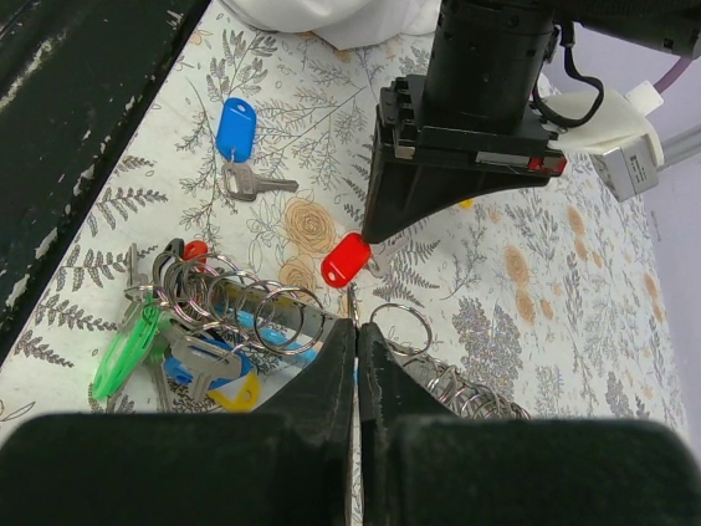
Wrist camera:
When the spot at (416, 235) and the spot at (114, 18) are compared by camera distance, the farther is the spot at (416, 235).
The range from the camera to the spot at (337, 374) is 0.099 meters.
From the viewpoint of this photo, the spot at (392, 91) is 0.285 meters away.
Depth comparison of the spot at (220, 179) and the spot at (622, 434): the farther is the spot at (220, 179).
